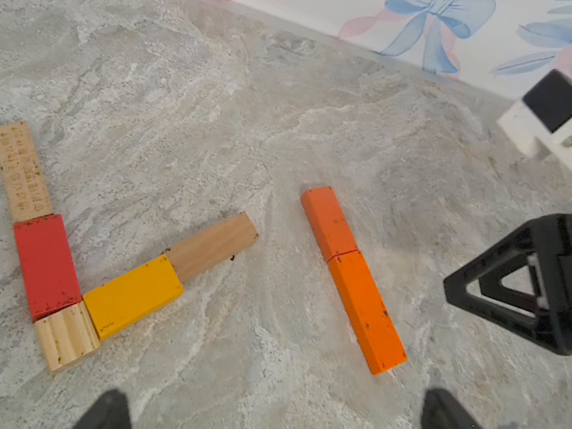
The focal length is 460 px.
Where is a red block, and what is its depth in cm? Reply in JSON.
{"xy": [53, 291], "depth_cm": 28.9}
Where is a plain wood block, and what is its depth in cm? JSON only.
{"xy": [213, 246], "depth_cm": 35.1}
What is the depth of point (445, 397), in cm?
8.9
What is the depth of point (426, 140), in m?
0.54
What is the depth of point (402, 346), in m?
0.39
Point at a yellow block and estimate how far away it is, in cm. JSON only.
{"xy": [135, 294], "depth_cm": 30.7}
